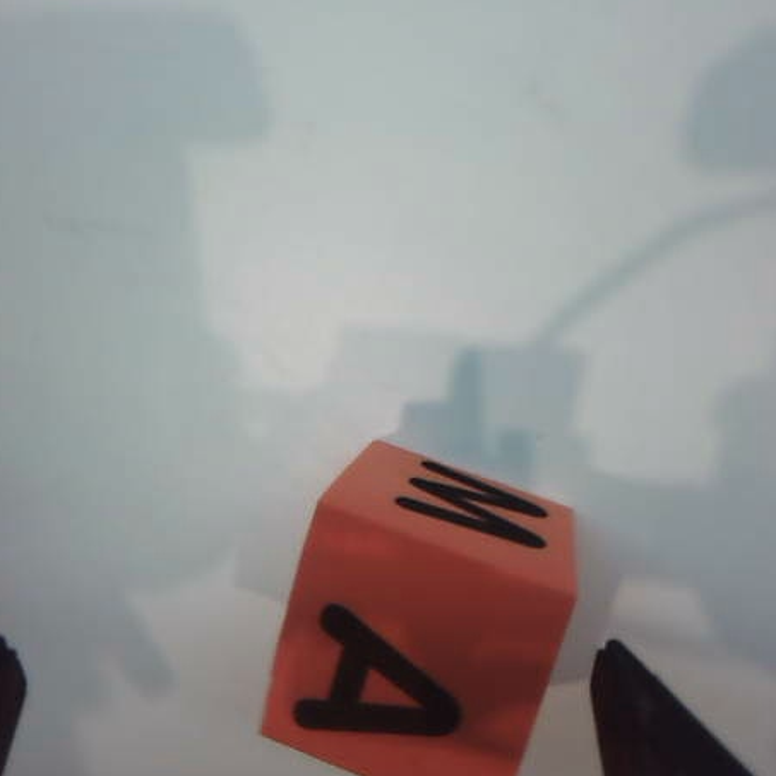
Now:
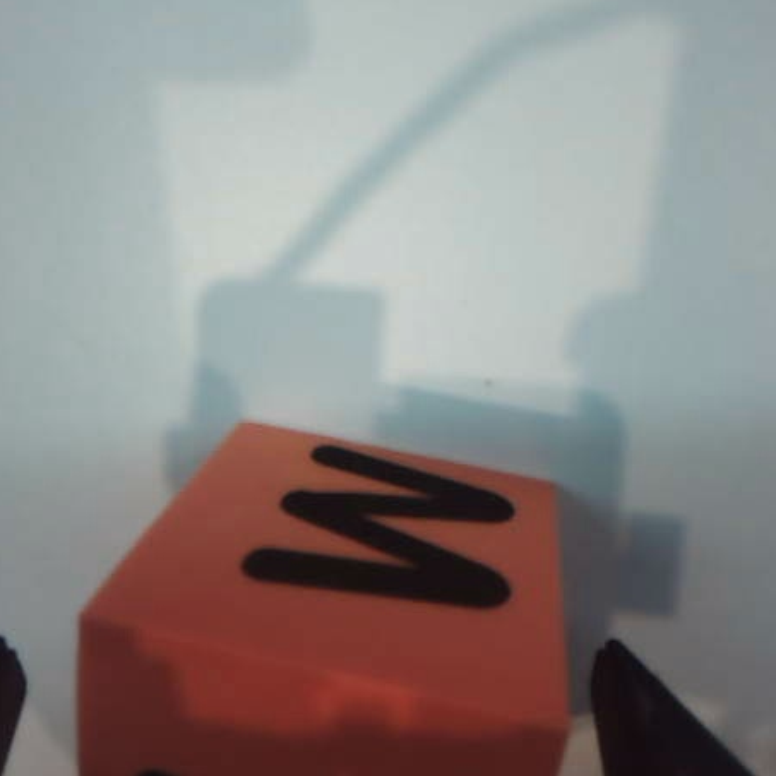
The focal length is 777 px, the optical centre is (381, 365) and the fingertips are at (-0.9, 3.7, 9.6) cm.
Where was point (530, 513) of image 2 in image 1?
[557, 517]
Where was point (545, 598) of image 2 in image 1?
[563, 550]
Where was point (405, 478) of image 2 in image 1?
[475, 482]
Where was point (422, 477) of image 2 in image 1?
[489, 487]
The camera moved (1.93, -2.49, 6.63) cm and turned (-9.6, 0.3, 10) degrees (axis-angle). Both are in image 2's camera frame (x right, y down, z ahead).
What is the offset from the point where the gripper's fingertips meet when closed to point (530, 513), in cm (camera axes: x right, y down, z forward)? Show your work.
In image 1: (557, 517)
Lens distortion: small
With the camera's turn undone = (557, 517) rotated by (9.6, -0.3, -10) degrees = (562, 354)
Parallax in y = 354 - 513 = -159 px
Pixels from centre = 354 - 365 = -11 px
Depth = (focal length · move down - pixels from centre · move ahead) / parallax = (777 · (-2.49) - (-11) · 6.63) / (-159) = (-1934.73 - (-72.93)) / (-159) = -1861.8 / (-159) = 11.7 cm
Right of the camera = (x - centre x) · depth / focal length = (530 - 381) · 11.7 / 777 = 2.2 cm
Down from the camera = (y - centre y) · depth / focal length = (513 - 365) · 11.7 / 777 = 2.2 cm
Offset = (right, down, depth) - fingertips = (2.2, 2.2, 11.7) - (-0.9, 3.7, 9.6) = (3.1, -1.5, 2.1) cm
Would the fingertips close on that exact spot? no
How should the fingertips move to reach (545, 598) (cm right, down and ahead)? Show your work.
In image 1: (563, 550)
Lens distortion: small
With the camera's turn undone = (563, 550) rotated by (9.6, -0.3, -10) degrees = (572, 384)
Parallax in y = 384 - 598 = -214 px
Pixels from centre = 384 - 365 = 19 px
Depth = (focal length · move down - pixels from centre · move ahead) / parallax = (777 · (-2.49) - 19 · 6.63) / (-214) = (-1934.73 - 125.97) / (-214) = -2060.7 / (-214) = 9.6 cm
Right of the camera = (x - centre x) · depth / focal length = (545 - 381) · 9.6 / 777 = 2.0 cm
Down from the camera = (y - centre y) · depth / focal length = (598 - 365) · 9.6 / 777 = 2.9 cm
Offset = (right, down, depth) - fingertips = (2.0, 2.9, 9.6) - (-0.9, 3.7, 9.6) = (2.9, -0.8, 0.0) cm
Would the fingertips close on that exact spot? maybe
